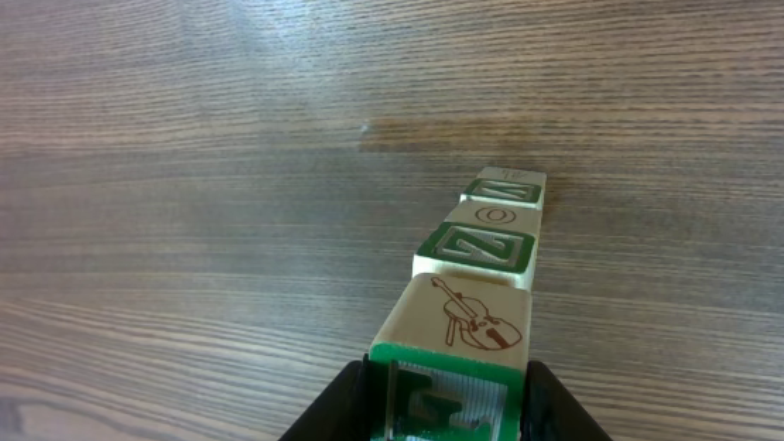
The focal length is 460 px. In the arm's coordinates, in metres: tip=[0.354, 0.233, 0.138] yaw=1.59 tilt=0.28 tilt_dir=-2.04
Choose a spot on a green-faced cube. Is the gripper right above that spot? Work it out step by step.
Green-faced cube: at (454, 337)
Going straight down, the gripper lands at: (446, 383)
Gap right in the image ≈ 0.001 m
Gap up in the image ≈ 0.011 m
Image right, in the arm's axes = (cos(yaw), sin(yaw)) = (cos(1.59), sin(1.59)) = (-0.019, 1.000)
Image up, in the arm's axes = (-sin(yaw), cos(yaw)) = (-1.000, -0.019)
Move = gap right · image right + gap up · image up = 0.001 · (-0.019, 1.000) + 0.011 · (-1.000, -0.019) = (-0.011, 0.001) m
Goal = tip + move = (0.354, 0.233) + (-0.011, 0.001) = (0.343, 0.234) m
Distance to move = √((-0.011)² + 0.001²) = 0.011 m
Lined up (within 0.02 m)? 0.011 < 0.02, so yes
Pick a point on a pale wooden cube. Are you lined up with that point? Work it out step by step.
Pale wooden cube: at (510, 187)
Going straight down, the gripper lands at: (446, 383)
Gap right in the image ≈ -0.002 m
Gap up in the image ≈ 0.016 m
Image right, in the arm's axes = (cos(yaw), sin(yaw)) = (cos(1.59), sin(1.59)) = (-0.019, 1.000)
Image up, in the arm's axes = (-sin(yaw), cos(yaw)) = (-1.000, -0.019)
Move = gap right · image right + gap up · image up = -0.002 · (-0.019, 1.000) + 0.016 · (-1.000, -0.019) = (-0.016, -0.002) m
Goal = tip + move = (0.354, 0.233) + (-0.016, -0.002) = (0.338, 0.231) m
Distance to move = √((-0.016)² + (-0.002)²) = 0.016 m
Lined up (within 0.02 m)? 0.016 < 0.02, so yes
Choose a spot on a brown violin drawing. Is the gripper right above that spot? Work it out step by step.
Brown violin drawing: at (488, 334)
Going straight down, the gripper lands at: (446, 383)
Gap right in the image ≈ 0.007 m
Gap up in the image ≈ 0.011 m
Image right, in the arm's axes = (cos(yaw), sin(yaw)) = (cos(1.59), sin(1.59)) = (-0.019, 1.000)
Image up, in the arm's axes = (-sin(yaw), cos(yaw)) = (-1.000, -0.019)
Move = gap right · image right + gap up · image up = 0.007 · (-0.019, 1.000) + 0.011 · (-1.000, -0.019) = (-0.011, 0.007) m
Goal = tip + move = (0.354, 0.233) + (-0.011, 0.007) = (0.343, 0.240) m
Distance to move = √((-0.011)² + 0.007²) = 0.013 m
Lined up (within 0.02 m)? 0.013 < 0.02, so yes
